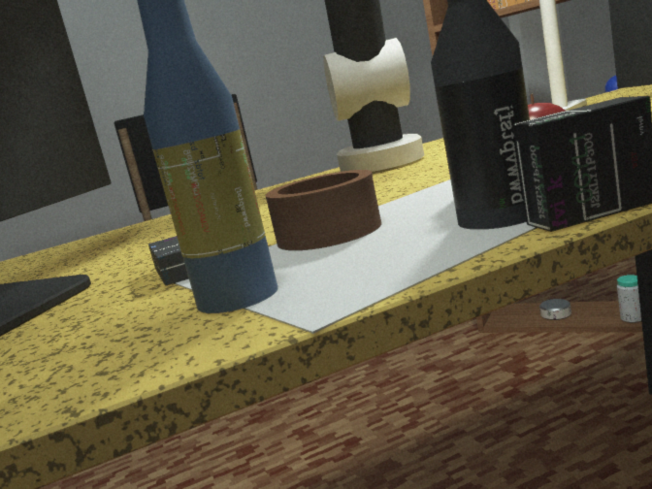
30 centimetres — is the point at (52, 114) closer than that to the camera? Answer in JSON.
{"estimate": false}
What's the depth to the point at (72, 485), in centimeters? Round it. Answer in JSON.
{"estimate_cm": 153}
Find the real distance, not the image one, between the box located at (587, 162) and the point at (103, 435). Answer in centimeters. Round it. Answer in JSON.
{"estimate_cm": 35}
